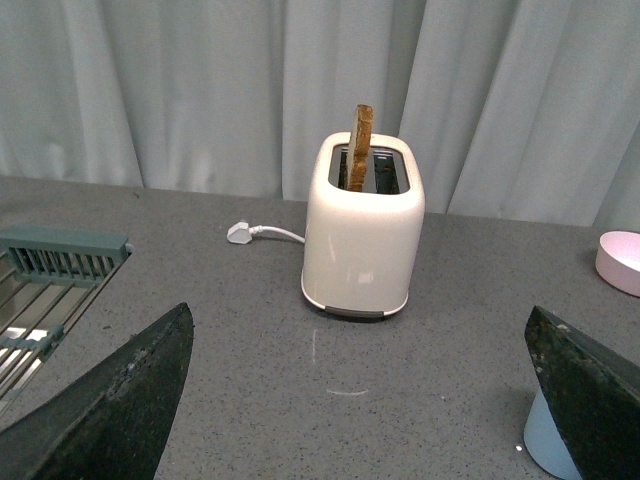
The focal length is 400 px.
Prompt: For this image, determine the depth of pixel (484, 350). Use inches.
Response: ~18 in.

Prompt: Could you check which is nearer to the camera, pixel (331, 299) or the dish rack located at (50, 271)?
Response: Pixel (331, 299).

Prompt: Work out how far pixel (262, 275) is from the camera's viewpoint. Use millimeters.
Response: ~555 mm.

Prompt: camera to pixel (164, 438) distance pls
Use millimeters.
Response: ~87 mm.

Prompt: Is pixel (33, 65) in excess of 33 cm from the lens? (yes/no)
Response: Yes.

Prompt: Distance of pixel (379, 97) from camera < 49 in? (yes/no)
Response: Yes.

